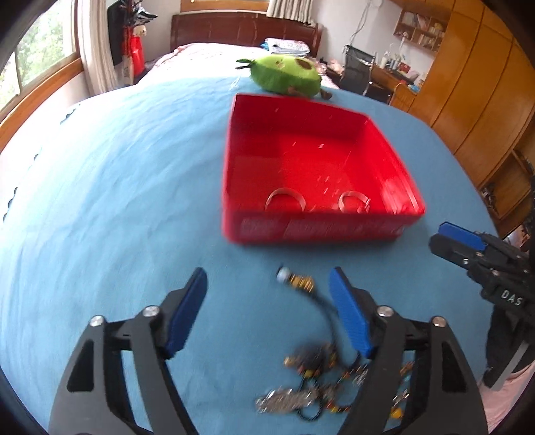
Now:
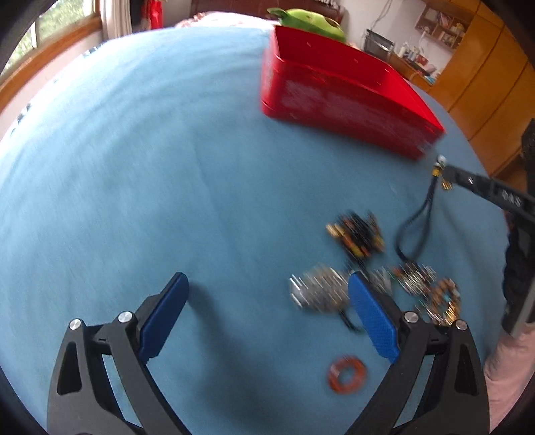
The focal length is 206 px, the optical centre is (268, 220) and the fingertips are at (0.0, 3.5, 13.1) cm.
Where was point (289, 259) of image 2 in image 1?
[252, 385]
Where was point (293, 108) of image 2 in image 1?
[253, 237]
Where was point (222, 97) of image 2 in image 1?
[186, 222]
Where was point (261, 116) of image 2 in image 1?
[224, 246]
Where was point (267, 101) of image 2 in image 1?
[227, 234]
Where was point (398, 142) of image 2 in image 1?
[370, 235]
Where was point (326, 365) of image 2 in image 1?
out of view
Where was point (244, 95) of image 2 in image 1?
[208, 213]
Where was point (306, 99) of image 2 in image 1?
[266, 229]
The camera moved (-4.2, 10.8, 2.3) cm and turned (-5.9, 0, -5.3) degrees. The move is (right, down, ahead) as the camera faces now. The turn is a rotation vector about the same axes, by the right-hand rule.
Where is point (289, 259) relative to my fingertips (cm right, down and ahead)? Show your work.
Same point in image 1: (252, 385)
Lens distortion: too large to triangulate
Estimated depth ≈ 13.8 cm
Right of the camera = (x - centre x) * depth / focal length = (289 - 268) * 13.8 / 206 = 1.4 cm
Down from the camera = (y - centre y) * depth / focal length = (259 - 220) * 13.8 / 206 = 2.6 cm
From the fingertips = (right, down, depth) - fingertips = (1.4, 2.6, 13.8) - (0.0, 3.5, 13.1) = (1.4, -0.9, 0.7) cm
Would closing now pinch that exact spot? maybe
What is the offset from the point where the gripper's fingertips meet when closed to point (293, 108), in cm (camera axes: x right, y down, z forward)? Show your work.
Same point in image 1: (253, 237)
Lens distortion: too large to triangulate
Estimated depth ≈ 18.9 cm
Right of the camera ≈ 2.5 cm
Down from the camera ≈ -11.5 cm
From the fingertips = (right, down, depth) - fingertips = (2.5, -11.5, 18.9) - (0.0, 3.5, 13.1) = (2.5, -15.0, 5.8) cm
Would closing now pinch that exact spot? no
